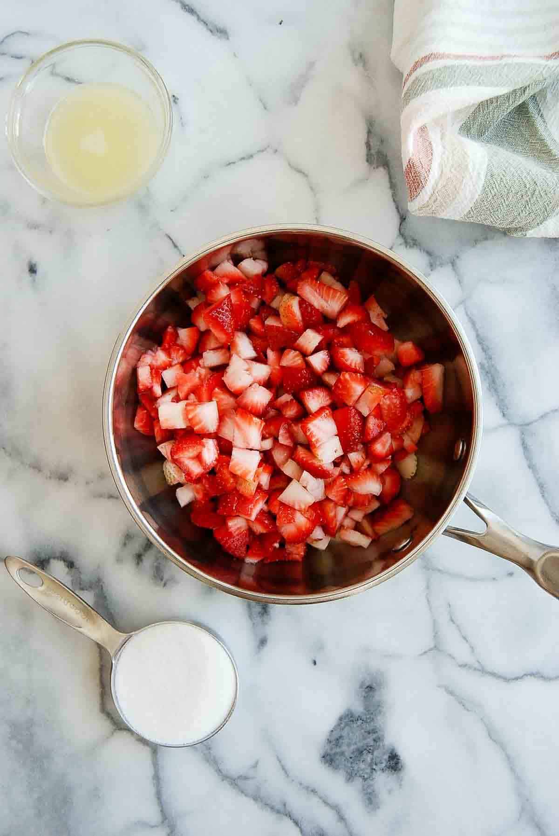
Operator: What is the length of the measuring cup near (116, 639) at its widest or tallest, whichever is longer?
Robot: 13.2 centimetres end to end.
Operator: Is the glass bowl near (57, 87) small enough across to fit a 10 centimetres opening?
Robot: Yes.
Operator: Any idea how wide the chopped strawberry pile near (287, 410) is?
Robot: I'd estimate 13.4 centimetres.
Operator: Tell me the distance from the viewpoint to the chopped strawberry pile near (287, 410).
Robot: Estimated at 45.7 centimetres.
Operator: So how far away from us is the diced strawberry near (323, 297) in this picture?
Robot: Approximately 46.1 centimetres.
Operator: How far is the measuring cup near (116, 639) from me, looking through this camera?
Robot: Roughly 47.7 centimetres.
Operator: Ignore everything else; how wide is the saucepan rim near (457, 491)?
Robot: About 16.9 centimetres.
